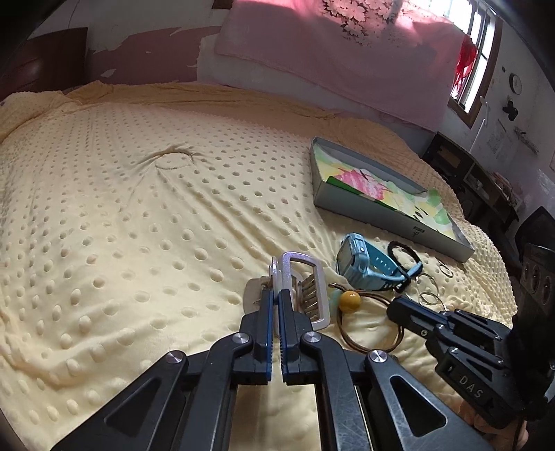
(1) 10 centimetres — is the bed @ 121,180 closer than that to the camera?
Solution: No
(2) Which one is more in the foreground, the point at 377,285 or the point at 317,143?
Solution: The point at 377,285
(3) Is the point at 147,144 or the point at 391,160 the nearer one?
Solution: The point at 147,144
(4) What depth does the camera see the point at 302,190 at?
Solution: Approx. 27.9 centimetres
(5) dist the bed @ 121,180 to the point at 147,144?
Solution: Approx. 10.5 centimetres
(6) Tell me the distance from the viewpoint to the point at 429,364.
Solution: Approx. 13.9 centimetres
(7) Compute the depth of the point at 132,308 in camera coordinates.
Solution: Approx. 9.9 centimetres
